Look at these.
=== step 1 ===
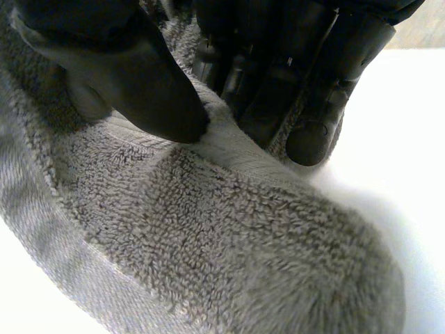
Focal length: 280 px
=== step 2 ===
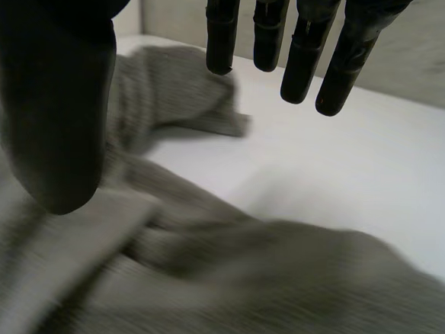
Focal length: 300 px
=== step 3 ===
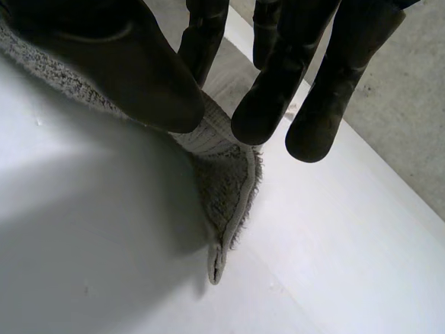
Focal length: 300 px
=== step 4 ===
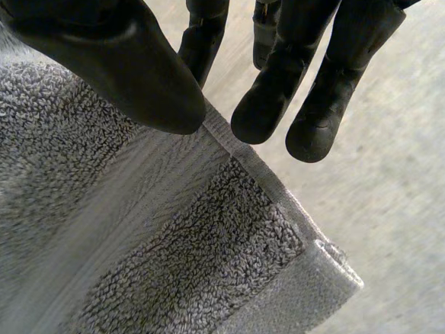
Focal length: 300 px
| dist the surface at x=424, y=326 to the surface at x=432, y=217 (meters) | 0.24 |
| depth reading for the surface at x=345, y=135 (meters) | 0.70 |
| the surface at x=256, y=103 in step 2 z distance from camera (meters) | 0.48 |
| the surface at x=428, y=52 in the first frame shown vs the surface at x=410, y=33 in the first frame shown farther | surface at x=410, y=33 in the first frame shown |
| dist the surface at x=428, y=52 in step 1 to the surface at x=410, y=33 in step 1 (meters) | 0.12 |
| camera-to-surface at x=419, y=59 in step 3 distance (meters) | 0.57 |
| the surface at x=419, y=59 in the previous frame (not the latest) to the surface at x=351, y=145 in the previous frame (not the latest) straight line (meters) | 0.21 |
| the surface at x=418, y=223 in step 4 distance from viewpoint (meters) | 0.68 |
